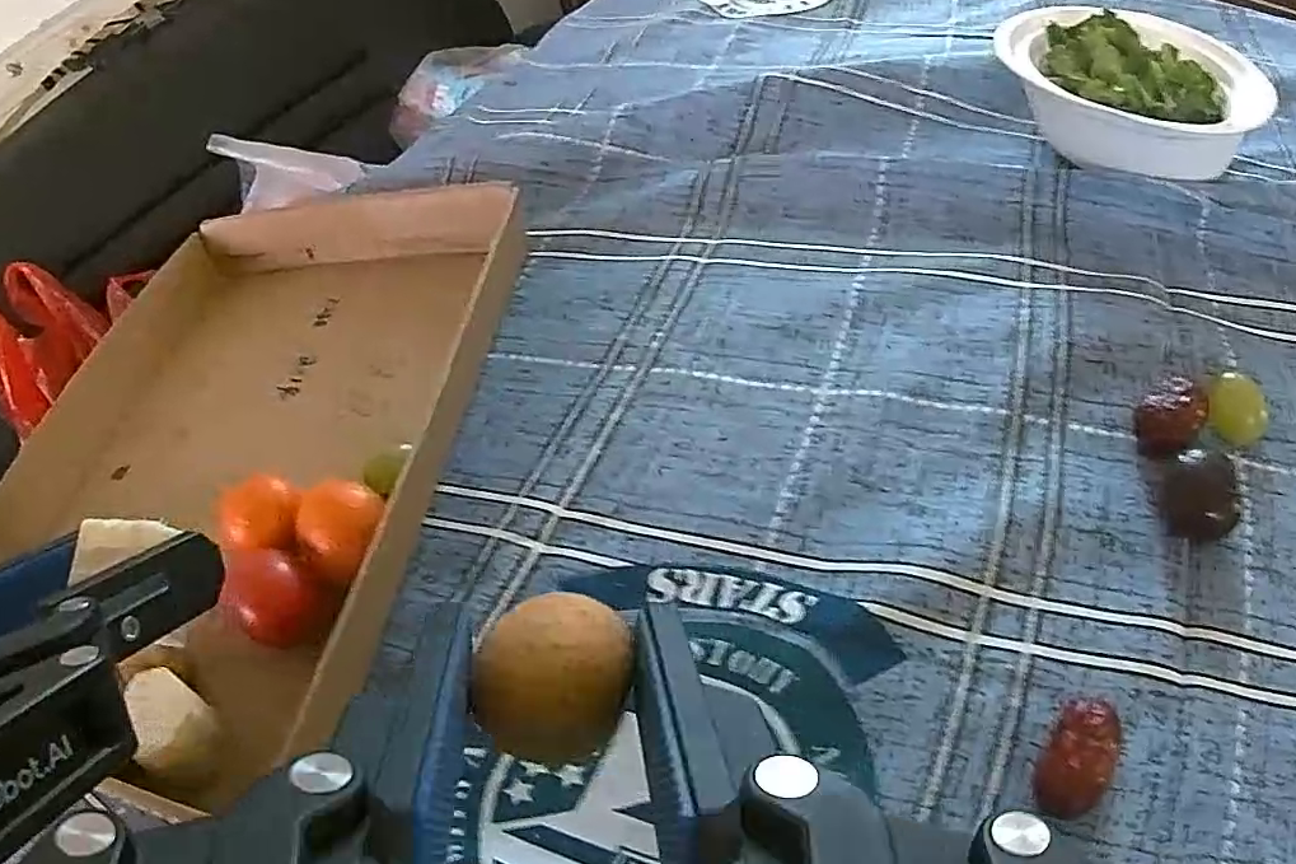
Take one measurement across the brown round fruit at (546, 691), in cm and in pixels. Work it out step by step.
True size ≈ 2.6 cm
Endpoints: (531, 760), (568, 593)
Size in pixels = √((568 - 531)² + (760 - 593)²) = 171 px
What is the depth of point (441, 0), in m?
1.167
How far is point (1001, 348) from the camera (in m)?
0.243
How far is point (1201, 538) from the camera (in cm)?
16.8
